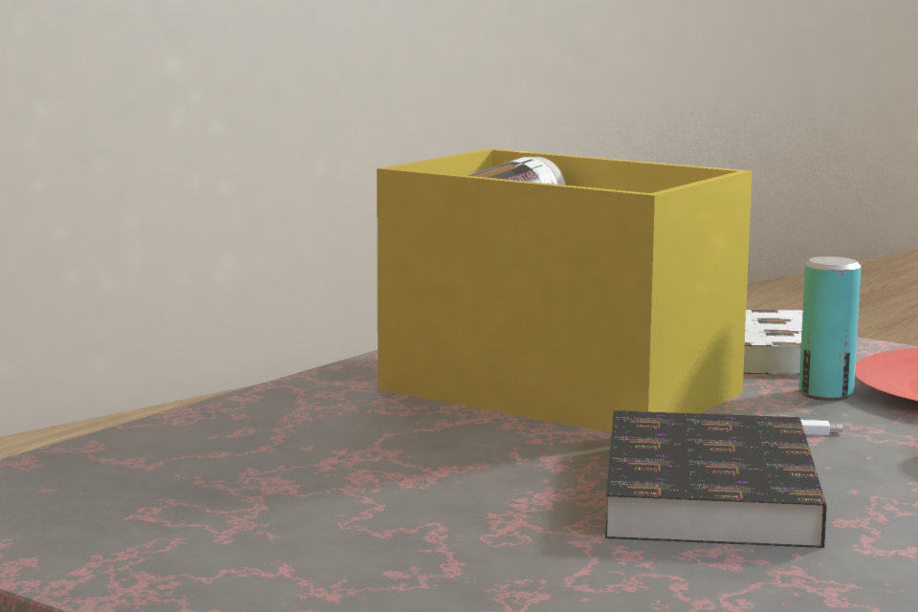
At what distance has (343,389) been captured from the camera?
66.66 inches

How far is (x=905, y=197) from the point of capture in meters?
5.876

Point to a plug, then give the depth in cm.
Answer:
[819, 427], 154.4 cm

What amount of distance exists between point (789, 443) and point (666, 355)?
17.5cm

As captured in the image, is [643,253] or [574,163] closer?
[643,253]

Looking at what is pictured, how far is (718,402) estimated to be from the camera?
64.85 inches

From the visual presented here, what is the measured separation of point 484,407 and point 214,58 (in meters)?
2.425

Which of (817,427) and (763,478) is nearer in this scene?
(763,478)

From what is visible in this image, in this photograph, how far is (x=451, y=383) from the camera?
1.641 meters

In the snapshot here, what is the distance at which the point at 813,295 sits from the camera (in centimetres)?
164.8

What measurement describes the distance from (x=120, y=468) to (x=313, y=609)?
1.183ft

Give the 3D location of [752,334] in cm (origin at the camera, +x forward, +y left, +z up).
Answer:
(180.7, -30.9, -3.0)

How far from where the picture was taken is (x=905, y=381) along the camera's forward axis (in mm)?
1719

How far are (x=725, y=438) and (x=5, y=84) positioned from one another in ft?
8.178

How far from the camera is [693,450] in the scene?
54.39 inches

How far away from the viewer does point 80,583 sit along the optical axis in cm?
118.1

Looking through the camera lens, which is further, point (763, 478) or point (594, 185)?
point (594, 185)

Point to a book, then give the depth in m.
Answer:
(713, 480), 1.306 m

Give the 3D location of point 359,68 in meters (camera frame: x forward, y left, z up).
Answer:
(4.173, 0.243, 0.579)
